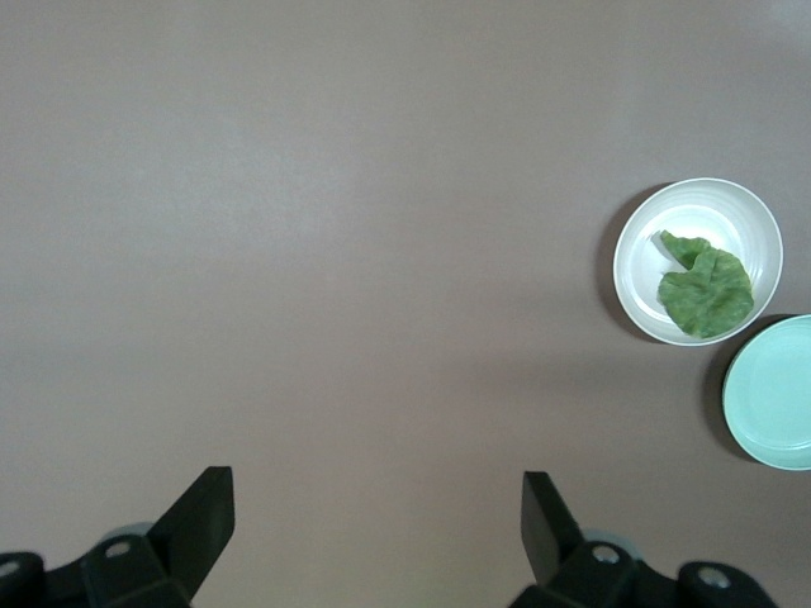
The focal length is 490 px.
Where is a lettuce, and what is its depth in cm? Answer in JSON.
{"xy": [706, 285], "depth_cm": 58.5}
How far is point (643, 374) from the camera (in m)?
0.62
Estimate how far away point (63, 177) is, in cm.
58.9
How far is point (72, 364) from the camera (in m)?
0.62
